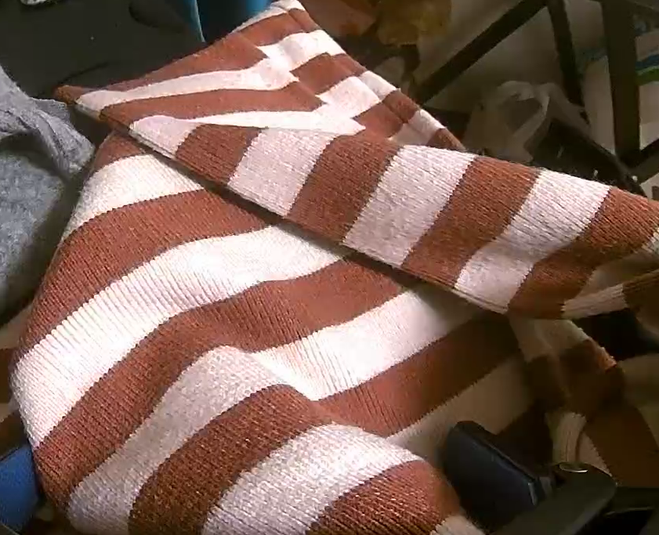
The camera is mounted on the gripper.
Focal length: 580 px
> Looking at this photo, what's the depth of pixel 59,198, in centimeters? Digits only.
15.8
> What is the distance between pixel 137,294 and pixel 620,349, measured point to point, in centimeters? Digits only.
13.0
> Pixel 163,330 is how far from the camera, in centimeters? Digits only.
12.0
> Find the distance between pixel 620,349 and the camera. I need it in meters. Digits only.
0.153
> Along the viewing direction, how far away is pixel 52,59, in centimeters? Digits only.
19.9
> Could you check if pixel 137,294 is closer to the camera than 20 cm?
yep
